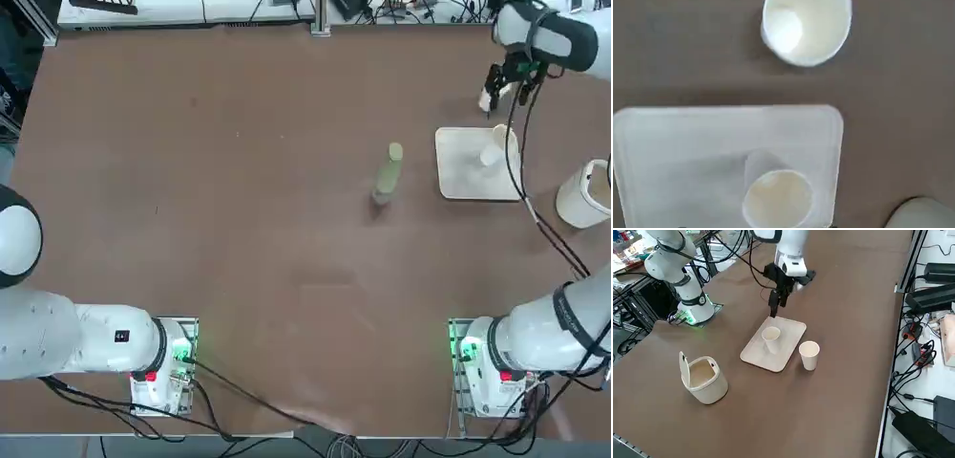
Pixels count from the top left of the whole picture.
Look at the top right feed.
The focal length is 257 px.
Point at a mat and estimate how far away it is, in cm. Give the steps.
Position in the image: (680, 156)
Edge pixels: (616, 182), (837, 179)
Span in the image = √((837 − 616)² + (182 − 179)²) = 221 px
Physical span ≈ 30.7 cm
Depth = focal length × physical span / span in the image = 257 × 30.7 / 221 = 35.7 cm
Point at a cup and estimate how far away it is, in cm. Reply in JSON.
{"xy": [806, 24], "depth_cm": 30.2}
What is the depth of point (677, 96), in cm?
31.4
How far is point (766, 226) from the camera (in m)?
0.30
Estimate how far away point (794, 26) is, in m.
0.31
